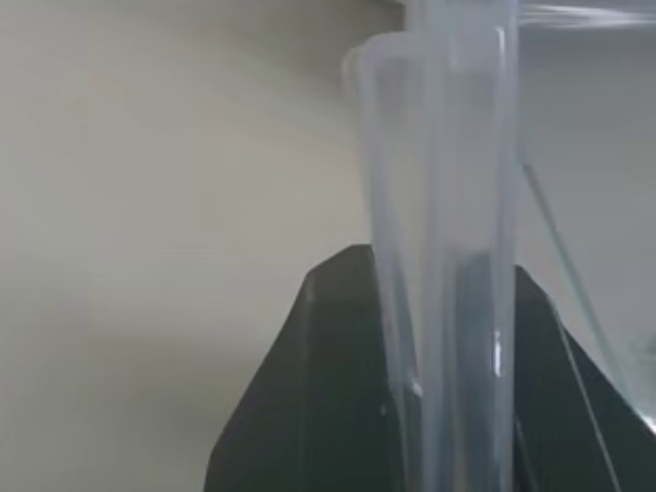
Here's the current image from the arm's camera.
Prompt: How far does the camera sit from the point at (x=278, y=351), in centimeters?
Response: 7.2 centimeters

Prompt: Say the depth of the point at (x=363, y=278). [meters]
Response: 0.078 meters

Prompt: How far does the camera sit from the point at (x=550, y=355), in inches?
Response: 2.7 inches

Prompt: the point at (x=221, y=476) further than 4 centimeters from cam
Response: Yep

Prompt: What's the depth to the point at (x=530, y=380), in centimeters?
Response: 6.8 centimeters

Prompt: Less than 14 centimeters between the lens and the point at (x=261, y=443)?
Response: Yep

